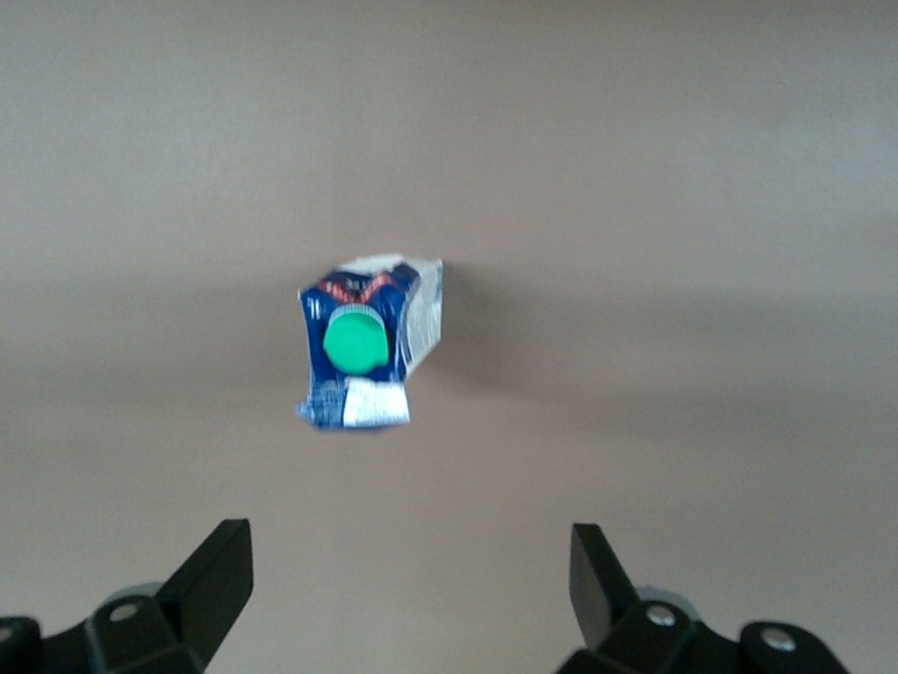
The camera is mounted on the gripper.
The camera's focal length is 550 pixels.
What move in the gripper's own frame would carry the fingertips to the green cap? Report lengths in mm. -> left: 37 mm, up: 40 mm, forward: 124 mm
